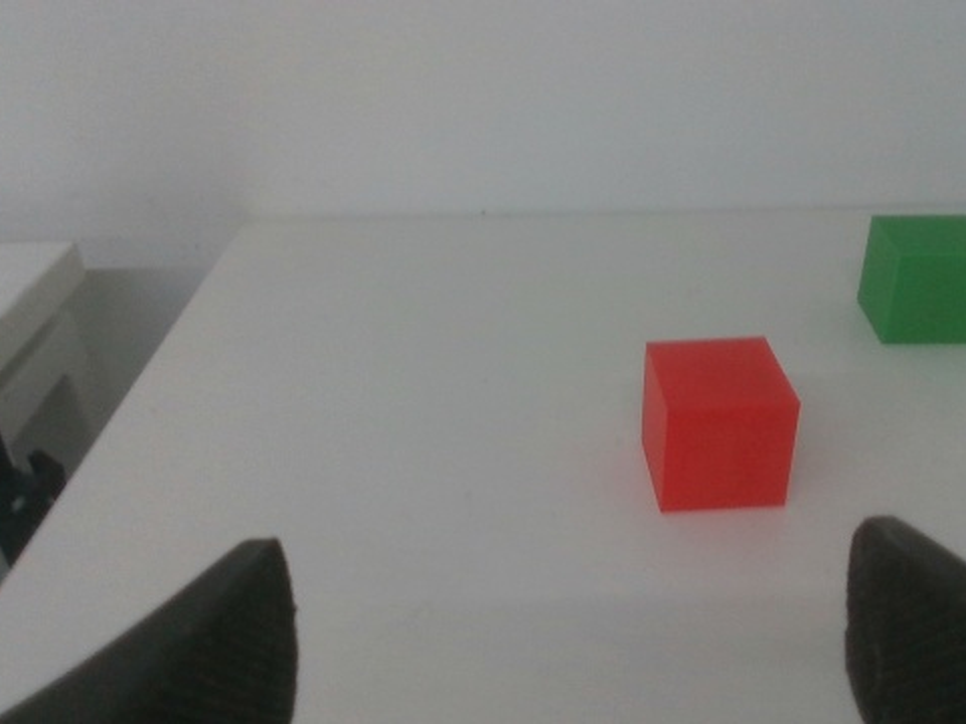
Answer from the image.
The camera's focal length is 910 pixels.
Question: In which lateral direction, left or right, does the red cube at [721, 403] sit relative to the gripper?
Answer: The red cube at [721, 403]? right.

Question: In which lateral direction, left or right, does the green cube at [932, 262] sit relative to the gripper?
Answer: The green cube at [932, 262]? right.

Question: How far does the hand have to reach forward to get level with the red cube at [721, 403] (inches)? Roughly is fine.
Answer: Around 8 inches to go.

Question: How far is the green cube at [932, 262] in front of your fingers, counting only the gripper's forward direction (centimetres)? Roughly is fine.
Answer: Around 33 centimetres to go.

